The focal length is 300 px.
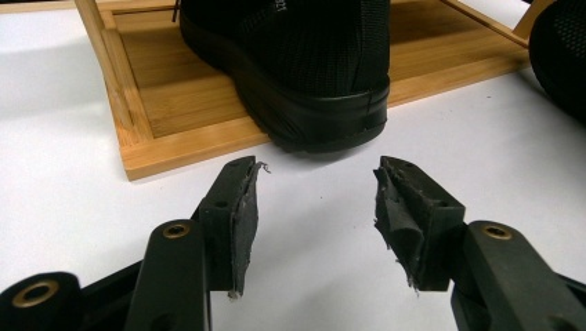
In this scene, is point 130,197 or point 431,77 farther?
point 431,77

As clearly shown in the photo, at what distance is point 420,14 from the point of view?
1.283ft

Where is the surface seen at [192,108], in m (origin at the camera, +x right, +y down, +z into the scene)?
(-0.073, -0.042, 0.217)

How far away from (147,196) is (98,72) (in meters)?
0.134

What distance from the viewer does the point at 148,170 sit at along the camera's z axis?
17.8 centimetres

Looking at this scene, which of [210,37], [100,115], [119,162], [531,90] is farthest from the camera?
[531,90]

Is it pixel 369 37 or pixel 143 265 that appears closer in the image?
pixel 143 265

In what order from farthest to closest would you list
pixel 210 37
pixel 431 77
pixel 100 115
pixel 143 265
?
1. pixel 431 77
2. pixel 210 37
3. pixel 100 115
4. pixel 143 265

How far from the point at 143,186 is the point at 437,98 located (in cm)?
25.4

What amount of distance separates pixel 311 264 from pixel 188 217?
0.072 metres

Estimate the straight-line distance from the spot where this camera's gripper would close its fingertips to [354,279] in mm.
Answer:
71

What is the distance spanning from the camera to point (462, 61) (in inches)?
12.59

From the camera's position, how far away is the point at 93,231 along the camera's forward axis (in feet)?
0.509

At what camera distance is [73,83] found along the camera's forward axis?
22.7 cm

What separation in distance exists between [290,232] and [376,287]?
5.3cm

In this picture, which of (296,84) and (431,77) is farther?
(431,77)

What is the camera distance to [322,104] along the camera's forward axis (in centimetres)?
16.4

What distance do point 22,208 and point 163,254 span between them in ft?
0.490

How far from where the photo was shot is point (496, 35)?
14.78 inches

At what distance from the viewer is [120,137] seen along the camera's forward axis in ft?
0.611

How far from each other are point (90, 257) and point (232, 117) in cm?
12.0

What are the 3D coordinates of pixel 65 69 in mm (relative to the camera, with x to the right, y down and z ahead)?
(-180, -76, 236)

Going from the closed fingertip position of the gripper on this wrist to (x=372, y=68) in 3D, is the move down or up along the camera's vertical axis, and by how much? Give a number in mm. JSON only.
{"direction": "up", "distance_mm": 60}

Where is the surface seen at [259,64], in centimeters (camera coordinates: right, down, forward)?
(-2.1, -6.2, 18.3)

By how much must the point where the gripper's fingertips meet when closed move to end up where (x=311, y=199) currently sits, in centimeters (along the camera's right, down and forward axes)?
(0.2, 1.3, 7.2)

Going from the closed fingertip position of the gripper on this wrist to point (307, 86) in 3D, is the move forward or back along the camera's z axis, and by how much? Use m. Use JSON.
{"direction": "forward", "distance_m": 0.050}

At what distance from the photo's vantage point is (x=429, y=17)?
1.272ft
